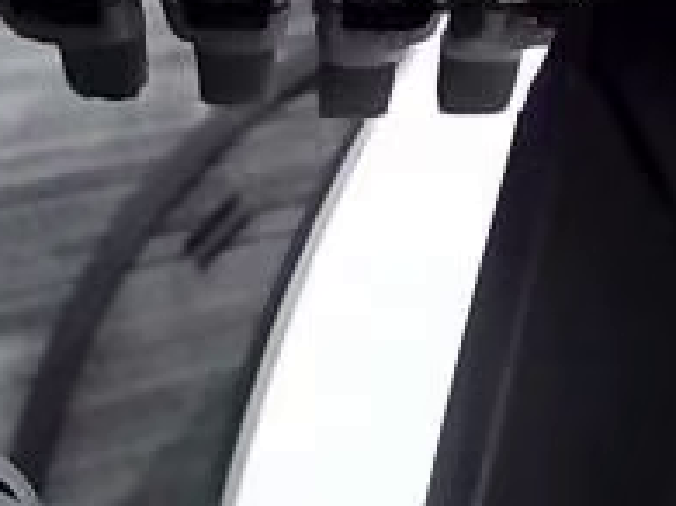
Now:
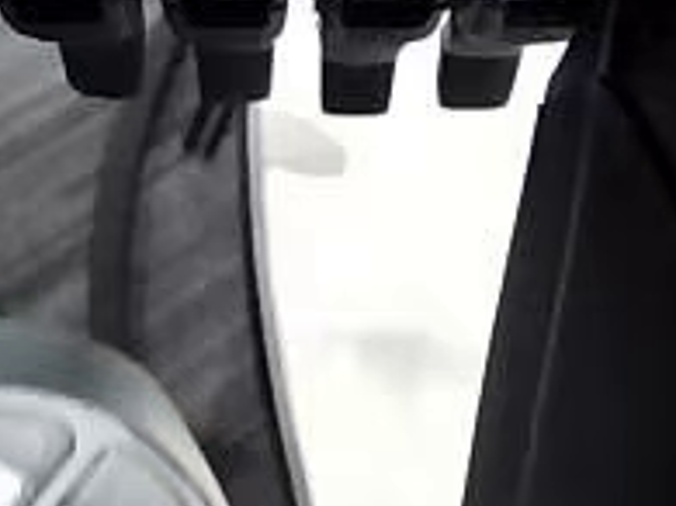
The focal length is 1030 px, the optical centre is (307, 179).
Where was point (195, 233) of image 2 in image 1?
[165, 333]
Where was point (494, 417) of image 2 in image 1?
on the gripper
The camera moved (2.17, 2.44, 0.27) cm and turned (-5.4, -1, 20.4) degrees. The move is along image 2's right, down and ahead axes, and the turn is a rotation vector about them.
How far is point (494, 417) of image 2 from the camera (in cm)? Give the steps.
Match in image 1: it moves with the camera, so can't triangulate
Depth by eye ≈ 6.9 cm
